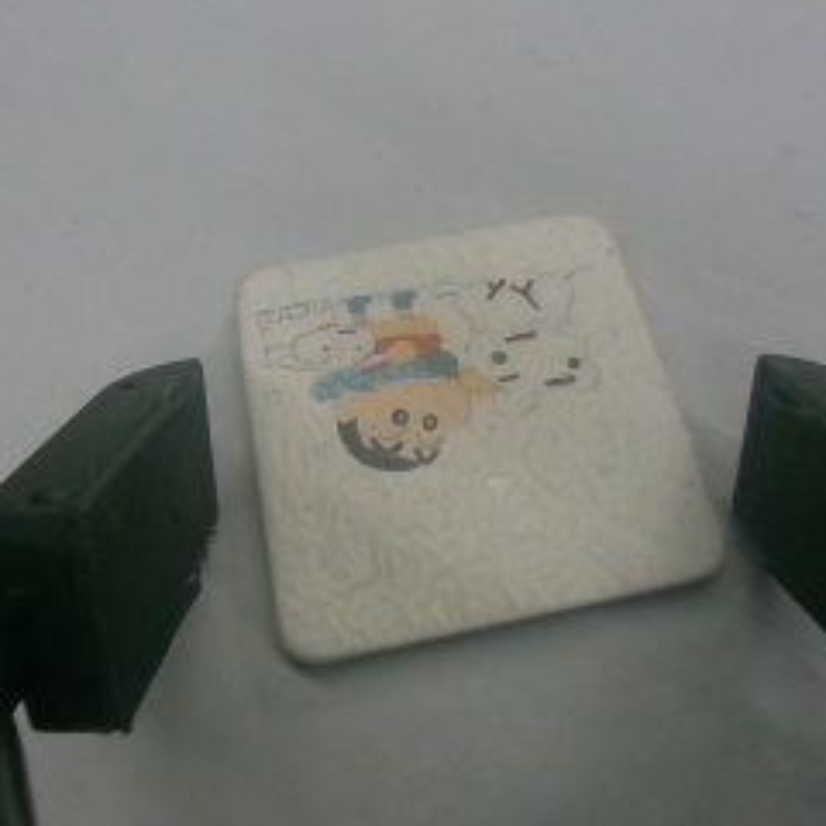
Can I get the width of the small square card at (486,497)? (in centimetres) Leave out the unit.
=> 5.7
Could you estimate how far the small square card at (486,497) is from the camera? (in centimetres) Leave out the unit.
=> 9.8
